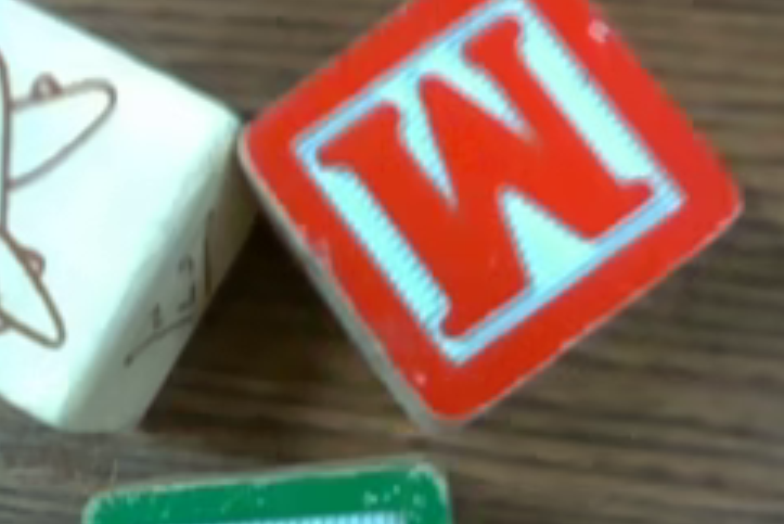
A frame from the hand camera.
Query: I'm wondering whether the red-edged block at 483,167 is less wide than 2 in.
Result: yes
